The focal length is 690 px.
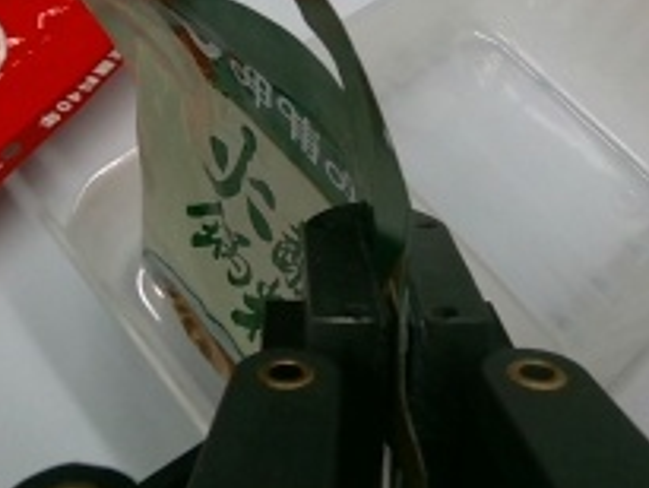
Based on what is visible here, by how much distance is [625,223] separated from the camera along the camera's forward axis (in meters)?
0.291

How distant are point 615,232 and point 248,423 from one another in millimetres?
259

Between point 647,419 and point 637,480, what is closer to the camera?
point 637,480

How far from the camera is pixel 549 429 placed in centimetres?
6.3

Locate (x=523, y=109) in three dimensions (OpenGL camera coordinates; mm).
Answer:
(89, 61, -308)

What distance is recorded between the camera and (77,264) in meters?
0.248

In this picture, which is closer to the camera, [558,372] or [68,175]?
[558,372]

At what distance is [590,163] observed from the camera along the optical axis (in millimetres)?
301

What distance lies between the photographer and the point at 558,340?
0.266 metres

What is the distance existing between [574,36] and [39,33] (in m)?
0.227

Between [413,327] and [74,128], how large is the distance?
0.755 ft

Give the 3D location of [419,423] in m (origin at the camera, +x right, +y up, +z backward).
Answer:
(0.011, -0.020, -0.080)

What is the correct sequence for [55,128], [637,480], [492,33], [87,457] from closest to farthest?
1. [637,480]
2. [87,457]
3. [55,128]
4. [492,33]

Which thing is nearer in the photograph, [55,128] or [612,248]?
[55,128]

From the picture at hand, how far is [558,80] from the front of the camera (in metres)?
0.312

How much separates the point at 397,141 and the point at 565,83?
3.33 inches

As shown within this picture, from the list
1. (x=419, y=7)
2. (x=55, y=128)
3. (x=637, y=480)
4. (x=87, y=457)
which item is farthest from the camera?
(x=419, y=7)

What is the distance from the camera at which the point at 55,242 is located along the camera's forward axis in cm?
25.4

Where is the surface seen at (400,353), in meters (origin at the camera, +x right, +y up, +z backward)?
(0.009, -0.013, -0.083)

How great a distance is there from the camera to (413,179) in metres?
0.288

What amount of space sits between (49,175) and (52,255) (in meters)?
0.034

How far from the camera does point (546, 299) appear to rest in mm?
273

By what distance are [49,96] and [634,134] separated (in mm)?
244
